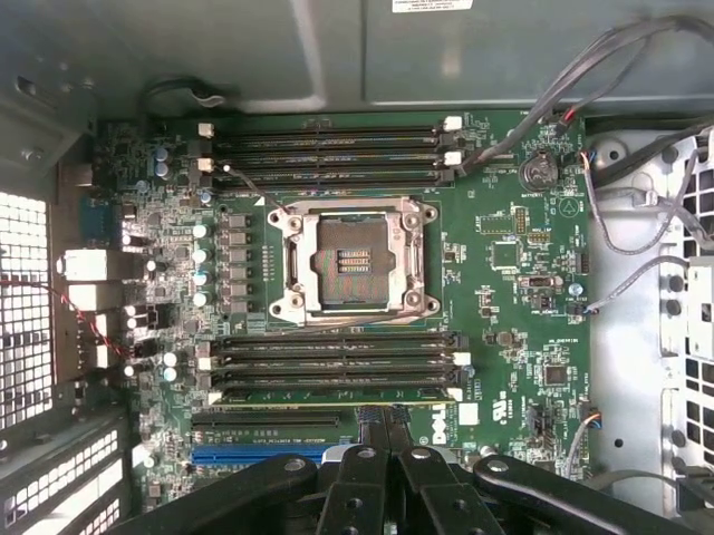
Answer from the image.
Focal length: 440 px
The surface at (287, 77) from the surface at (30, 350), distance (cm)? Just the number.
19.4
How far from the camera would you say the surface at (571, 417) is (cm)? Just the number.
26.7
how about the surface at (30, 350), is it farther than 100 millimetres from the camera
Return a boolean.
true
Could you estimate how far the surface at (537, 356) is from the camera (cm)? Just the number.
26.7
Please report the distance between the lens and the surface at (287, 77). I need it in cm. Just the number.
23.2
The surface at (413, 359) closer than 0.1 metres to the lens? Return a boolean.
false
